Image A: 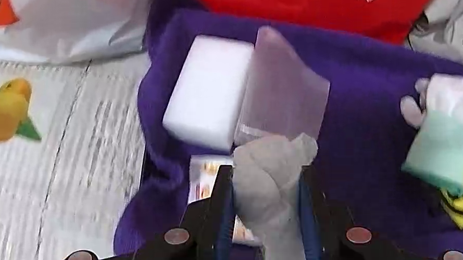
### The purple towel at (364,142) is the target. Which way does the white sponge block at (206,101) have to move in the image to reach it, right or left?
right

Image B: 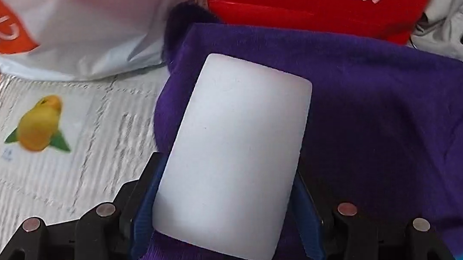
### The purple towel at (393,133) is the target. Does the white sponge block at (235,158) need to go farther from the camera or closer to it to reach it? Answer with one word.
farther

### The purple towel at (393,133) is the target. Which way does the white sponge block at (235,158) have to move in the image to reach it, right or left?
right

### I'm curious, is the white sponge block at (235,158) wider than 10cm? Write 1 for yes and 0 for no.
0

